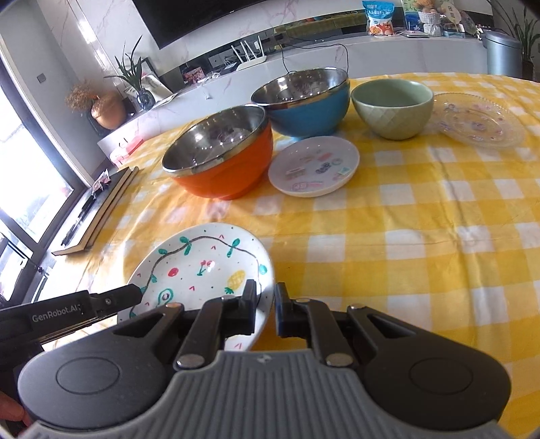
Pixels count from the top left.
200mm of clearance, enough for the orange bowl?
Yes.
